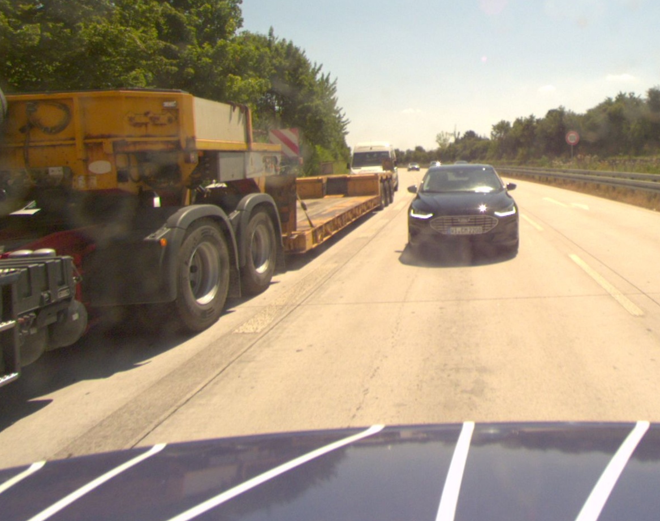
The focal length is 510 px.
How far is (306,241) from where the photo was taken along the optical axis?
8.32 meters

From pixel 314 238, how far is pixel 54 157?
14.0 ft

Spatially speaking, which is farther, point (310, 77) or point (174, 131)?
point (310, 77)

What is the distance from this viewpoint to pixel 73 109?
4863 millimetres

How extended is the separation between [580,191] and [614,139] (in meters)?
43.6

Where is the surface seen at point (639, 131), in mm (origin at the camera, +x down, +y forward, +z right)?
(-12817, 46466, 31958)

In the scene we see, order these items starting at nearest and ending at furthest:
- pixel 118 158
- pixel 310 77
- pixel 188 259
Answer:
pixel 118 158 → pixel 188 259 → pixel 310 77

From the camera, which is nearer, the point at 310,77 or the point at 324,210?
the point at 324,210

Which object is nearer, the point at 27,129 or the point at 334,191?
the point at 27,129

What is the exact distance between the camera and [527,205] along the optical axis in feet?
53.0

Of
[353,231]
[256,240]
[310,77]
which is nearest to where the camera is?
[256,240]

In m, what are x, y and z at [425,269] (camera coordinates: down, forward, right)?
(0.14, 7.99, 1.50)

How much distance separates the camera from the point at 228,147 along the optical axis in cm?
599

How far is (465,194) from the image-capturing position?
30.3 ft

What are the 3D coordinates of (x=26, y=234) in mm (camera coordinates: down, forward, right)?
(-327, 5897, -2744)

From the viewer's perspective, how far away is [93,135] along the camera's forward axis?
15.9 ft

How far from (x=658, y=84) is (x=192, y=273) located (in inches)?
2076

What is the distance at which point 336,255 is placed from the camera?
31.8 feet

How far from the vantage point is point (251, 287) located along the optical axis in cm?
661

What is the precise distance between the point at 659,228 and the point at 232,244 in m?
8.93

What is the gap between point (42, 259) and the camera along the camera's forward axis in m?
5.88

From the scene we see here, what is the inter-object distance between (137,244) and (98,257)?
0.31m

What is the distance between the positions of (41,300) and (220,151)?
2364 mm
